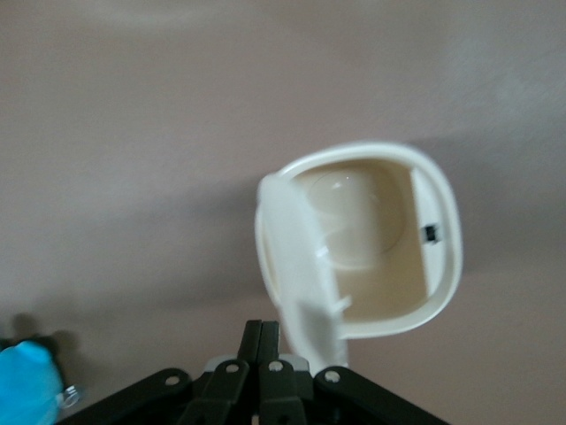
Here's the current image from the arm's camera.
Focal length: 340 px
Of the pair the spot at (382, 75) and the spot at (59, 44), the one farther out is the spot at (59, 44).
The depth of the spot at (343, 227) is 0.351 metres.
Straight-line distance, the spot at (3, 157) to the spot at (59, 44): 0.165 metres.
Of the spot at (103, 277) and the spot at (448, 369), the camera is closer to the spot at (448, 369).
